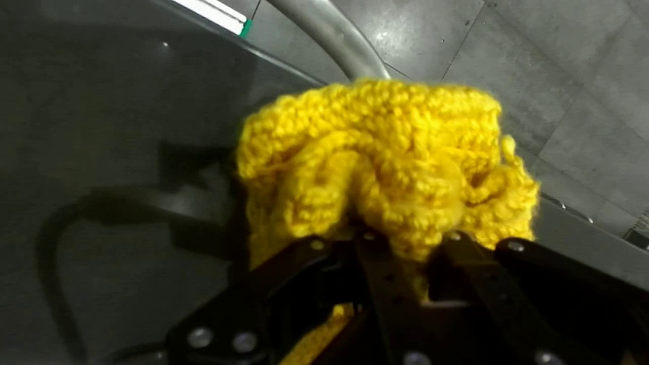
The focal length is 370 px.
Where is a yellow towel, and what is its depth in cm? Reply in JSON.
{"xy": [386, 151], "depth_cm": 12.9}
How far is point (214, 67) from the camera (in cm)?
13.0
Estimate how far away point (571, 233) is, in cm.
24.3
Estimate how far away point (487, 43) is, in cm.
110.8
